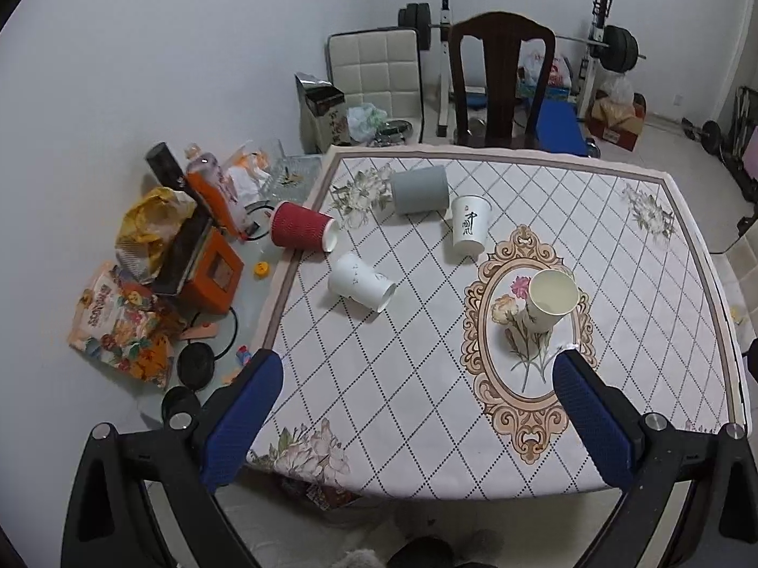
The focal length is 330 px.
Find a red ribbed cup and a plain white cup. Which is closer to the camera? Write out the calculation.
Red ribbed cup: at (302, 225), depth ≈ 55.5 cm
Plain white cup: at (360, 282), depth ≈ 49.0 cm
Compare the depths: 49.0 < 55.5
Closer to the camera: plain white cup
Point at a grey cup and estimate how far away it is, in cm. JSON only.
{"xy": [419, 189], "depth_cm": 58.7}
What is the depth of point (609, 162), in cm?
71.5
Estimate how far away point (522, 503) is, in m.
0.827
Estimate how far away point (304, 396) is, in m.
0.443
